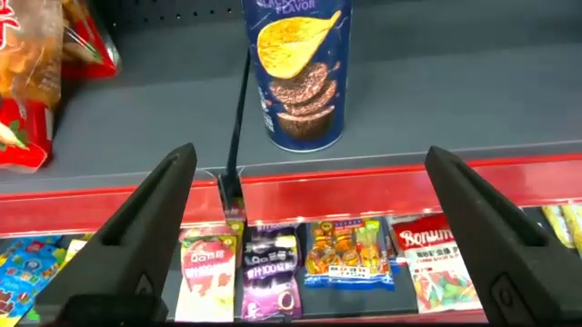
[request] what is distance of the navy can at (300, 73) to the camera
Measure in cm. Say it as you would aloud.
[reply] eighteen centimetres
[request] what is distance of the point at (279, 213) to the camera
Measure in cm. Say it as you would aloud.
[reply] twenty-three centimetres
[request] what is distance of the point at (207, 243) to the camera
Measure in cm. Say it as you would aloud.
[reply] sixty centimetres
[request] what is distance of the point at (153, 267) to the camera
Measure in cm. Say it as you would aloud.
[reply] nine centimetres
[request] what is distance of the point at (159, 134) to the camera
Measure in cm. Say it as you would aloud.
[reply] twenty-seven centimetres
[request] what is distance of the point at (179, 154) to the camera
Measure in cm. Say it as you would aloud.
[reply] eleven centimetres
